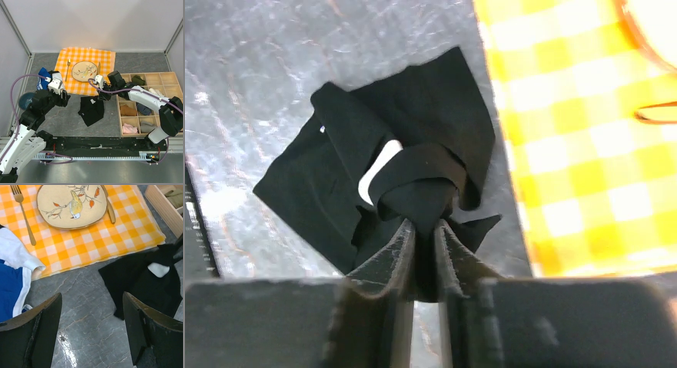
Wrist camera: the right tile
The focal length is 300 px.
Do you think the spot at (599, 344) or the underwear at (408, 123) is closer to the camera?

spot at (599, 344)

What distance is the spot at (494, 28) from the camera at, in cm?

23.8

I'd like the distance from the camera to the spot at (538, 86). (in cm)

23.4

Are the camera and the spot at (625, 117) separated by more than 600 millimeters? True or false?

False

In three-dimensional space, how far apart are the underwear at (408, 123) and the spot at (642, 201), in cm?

19.2

